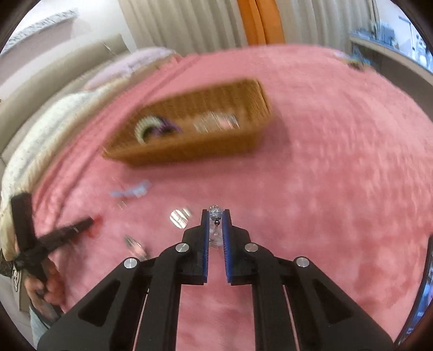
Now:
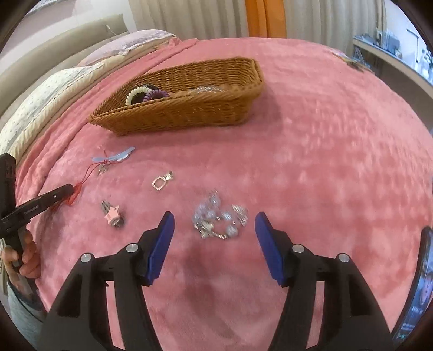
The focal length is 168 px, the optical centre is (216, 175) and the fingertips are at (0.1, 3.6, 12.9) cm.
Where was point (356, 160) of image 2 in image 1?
[364, 179]
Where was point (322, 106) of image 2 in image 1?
[329, 123]
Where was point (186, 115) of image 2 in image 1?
[199, 150]
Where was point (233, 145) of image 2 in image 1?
[247, 177]
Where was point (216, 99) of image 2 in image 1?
[227, 136]
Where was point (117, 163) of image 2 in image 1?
[136, 198]
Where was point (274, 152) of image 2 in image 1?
[285, 182]
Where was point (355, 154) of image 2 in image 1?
[363, 173]
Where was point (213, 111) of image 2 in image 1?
[225, 144]
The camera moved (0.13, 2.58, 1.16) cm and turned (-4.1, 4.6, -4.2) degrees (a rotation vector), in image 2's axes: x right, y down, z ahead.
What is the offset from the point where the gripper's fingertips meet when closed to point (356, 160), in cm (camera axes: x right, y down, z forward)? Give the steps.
Match in image 1: (364, 179)
Lens distortion: too large to triangulate
Estimated depth ≈ 15.3 cm
Right of the camera ≈ 17.6 cm
Down from the camera ≈ -1.9 cm
From the fingertips = (right, down, depth) − fingertips = (17.6, -1.9, 15.3) − (0.1, 3.6, 12.9) = (17.5, -5.5, 2.4) cm
If I closed now, would that point be between the fingertips? no
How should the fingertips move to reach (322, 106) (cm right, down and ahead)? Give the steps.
Match in image 1: (329, 123)
Lens distortion: too large to triangulate
Estimated depth ≈ 22.8 cm
Right of the camera ≈ 18.4 cm
Down from the camera ≈ -12.0 cm
From the fingertips = (right, down, depth) − fingertips = (18.4, -12.0, 22.8) − (0.1, 3.6, 12.9) = (18.3, -15.6, 9.9) cm
If I closed now, would that point be between the fingertips? no
